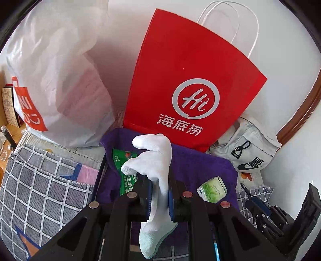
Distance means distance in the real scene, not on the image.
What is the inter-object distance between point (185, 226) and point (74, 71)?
313 millimetres

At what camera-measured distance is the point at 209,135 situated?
0.263 metres

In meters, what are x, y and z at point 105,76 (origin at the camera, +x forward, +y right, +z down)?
(0.252, -0.131, -0.154)

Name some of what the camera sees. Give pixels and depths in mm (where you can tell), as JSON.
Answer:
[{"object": "small tissue pack", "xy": [212, 188], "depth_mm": 256}, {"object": "white plastic bag", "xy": [60, 70]}, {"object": "red paper bag", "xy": [192, 84], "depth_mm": 175}, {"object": "white glove", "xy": [154, 160], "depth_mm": 109}]

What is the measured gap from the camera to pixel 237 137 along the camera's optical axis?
0.290 m

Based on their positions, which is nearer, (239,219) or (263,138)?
(239,219)

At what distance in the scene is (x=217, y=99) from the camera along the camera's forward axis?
192mm

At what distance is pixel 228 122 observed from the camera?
23.2 cm

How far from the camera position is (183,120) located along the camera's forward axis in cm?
23.4

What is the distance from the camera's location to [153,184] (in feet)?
0.325

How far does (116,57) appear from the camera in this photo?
22.8 centimetres

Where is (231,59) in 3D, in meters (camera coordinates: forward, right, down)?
(0.132, 0.111, -0.122)

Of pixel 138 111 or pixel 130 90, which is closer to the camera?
pixel 130 90

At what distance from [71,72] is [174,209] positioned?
16.7 centimetres

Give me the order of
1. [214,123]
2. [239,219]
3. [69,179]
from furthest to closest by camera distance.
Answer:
1. [214,123]
2. [69,179]
3. [239,219]

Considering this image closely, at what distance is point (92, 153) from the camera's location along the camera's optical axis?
23.5cm

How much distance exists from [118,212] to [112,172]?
0.173m

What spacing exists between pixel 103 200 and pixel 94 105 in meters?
0.158
